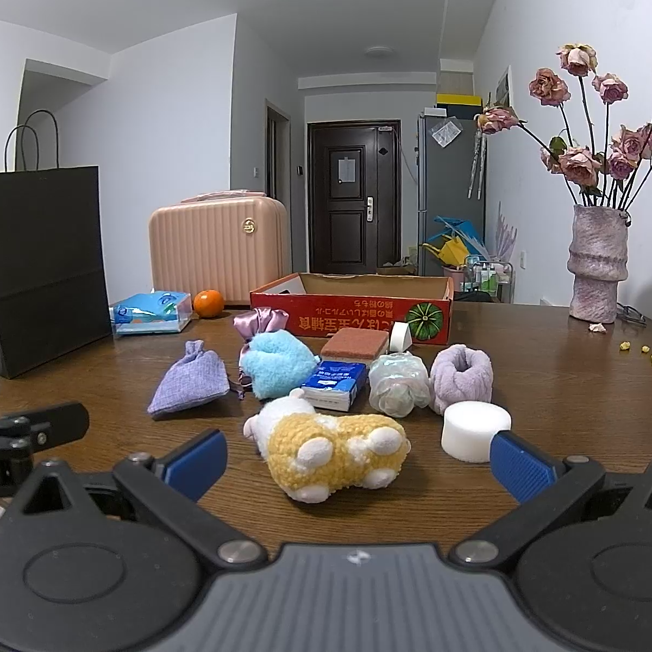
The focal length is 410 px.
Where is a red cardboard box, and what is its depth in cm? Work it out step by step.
Location: (321, 305)
Edge pixels: (250, 299), (451, 311)
Size in the image = √((451 - 250)² + (311 - 299)²) = 201 px
Actual size ≈ 32.1 cm
Depth = focal length · actual size / size in the image = 410 · 32.1 / 201 = 65.5 cm
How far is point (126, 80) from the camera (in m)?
2.588
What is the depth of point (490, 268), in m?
2.136
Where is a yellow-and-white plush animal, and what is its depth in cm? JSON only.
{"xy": [315, 454], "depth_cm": 25.2}
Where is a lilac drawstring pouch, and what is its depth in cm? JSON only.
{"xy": [194, 381], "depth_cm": 39.5}
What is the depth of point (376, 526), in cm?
25.2
